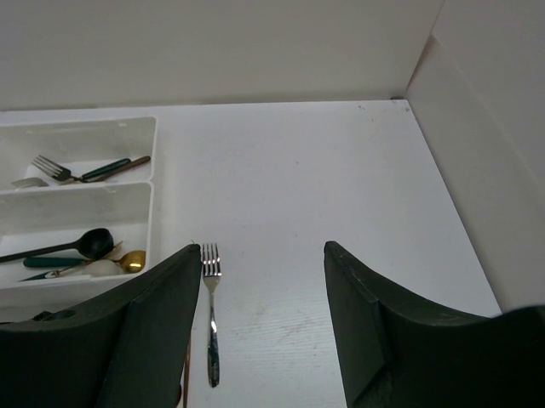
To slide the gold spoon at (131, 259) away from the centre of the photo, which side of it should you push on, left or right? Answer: Right
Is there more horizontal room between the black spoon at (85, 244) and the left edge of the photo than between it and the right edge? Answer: No
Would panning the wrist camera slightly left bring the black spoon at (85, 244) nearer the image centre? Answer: Yes
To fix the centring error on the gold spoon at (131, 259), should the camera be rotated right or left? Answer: Left
